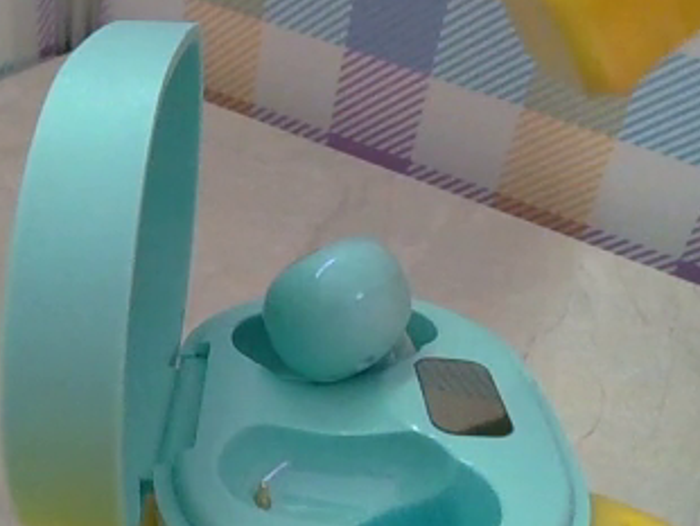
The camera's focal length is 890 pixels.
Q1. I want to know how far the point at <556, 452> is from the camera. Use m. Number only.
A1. 0.083

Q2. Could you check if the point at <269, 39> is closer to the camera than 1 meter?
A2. Yes.

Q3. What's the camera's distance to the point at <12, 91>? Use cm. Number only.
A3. 80.4

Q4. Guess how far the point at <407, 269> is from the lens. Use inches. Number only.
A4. 26.6

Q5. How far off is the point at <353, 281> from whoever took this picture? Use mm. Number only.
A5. 91

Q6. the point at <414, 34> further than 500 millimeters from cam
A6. Yes.

